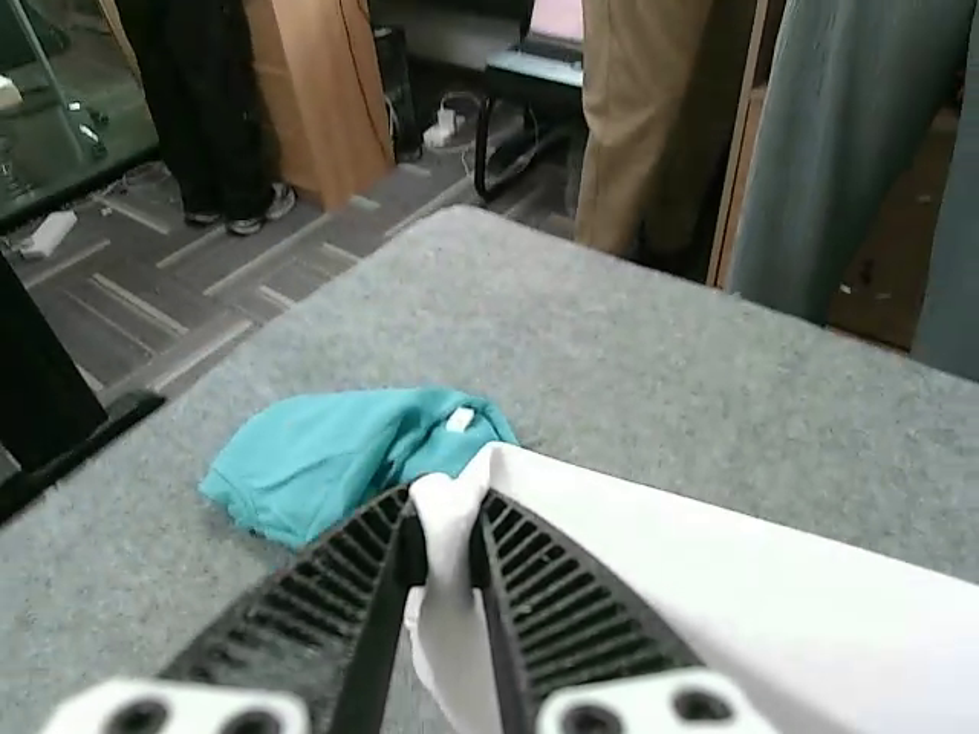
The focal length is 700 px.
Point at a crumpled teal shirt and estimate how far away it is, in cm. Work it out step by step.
Location: (344, 451)
Opposite edges: (221, 505), (464, 393)
Span in pixels = sqrt((464 - 221)^2 + (505 - 393)^2) = 268 px
Actual span ≈ 17.8 cm
Distance from the camera = focal length * actual span / span in pixels = 700 * 17.8 / 268 = 46.5 cm
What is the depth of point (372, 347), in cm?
57.5
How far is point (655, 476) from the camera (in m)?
0.469
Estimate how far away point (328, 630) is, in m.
0.088
